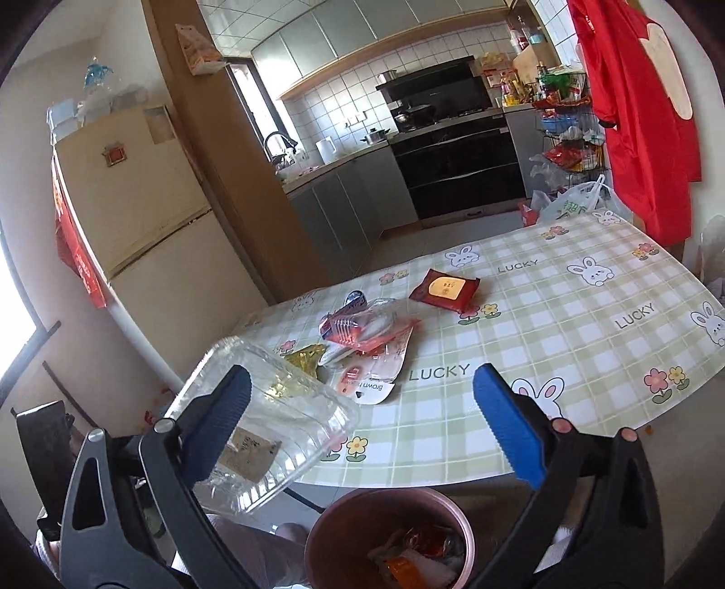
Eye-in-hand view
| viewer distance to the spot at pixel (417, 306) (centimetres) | 56.4 |
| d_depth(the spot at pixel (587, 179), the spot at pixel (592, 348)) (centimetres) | 76.4 |
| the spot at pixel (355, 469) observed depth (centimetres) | 30.8 |
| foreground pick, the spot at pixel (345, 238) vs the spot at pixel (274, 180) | spot at pixel (274, 180) |
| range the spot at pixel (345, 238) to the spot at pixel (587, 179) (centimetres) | 154.0 |
